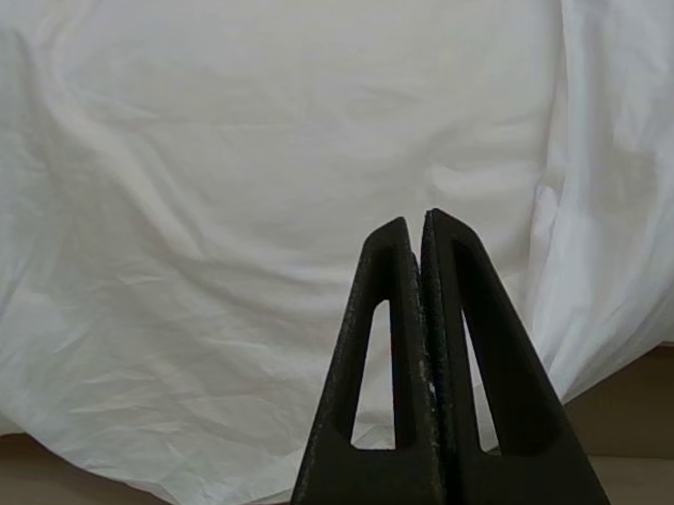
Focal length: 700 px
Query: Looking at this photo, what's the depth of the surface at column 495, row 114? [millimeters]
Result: 516 mm.
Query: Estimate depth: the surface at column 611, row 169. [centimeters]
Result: 46.0 cm.
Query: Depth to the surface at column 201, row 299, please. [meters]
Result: 0.572 m.
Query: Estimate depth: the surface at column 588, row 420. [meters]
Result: 0.835 m.
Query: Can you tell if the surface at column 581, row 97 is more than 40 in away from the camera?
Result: No.
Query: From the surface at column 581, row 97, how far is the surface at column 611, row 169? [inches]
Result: 2.8 in.
